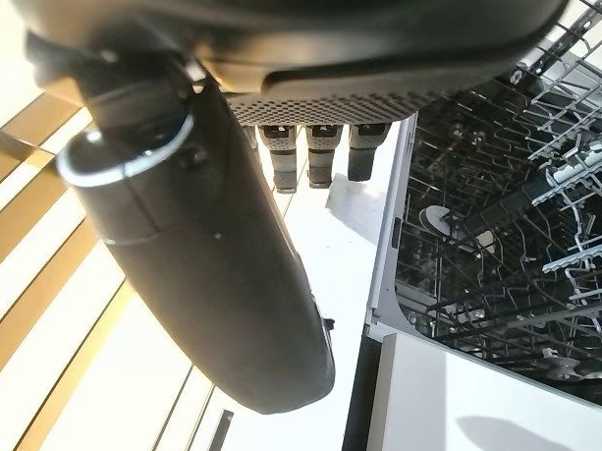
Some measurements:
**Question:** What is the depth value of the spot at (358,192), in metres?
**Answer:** about 0.199 m

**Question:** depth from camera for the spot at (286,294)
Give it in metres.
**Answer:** about 0.063 m

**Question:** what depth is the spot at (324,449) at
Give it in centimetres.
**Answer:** about 13.0 cm

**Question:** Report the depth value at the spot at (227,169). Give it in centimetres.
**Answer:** about 5.2 cm

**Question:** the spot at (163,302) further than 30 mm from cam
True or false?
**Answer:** true

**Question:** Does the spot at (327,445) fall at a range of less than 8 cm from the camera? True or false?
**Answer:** false

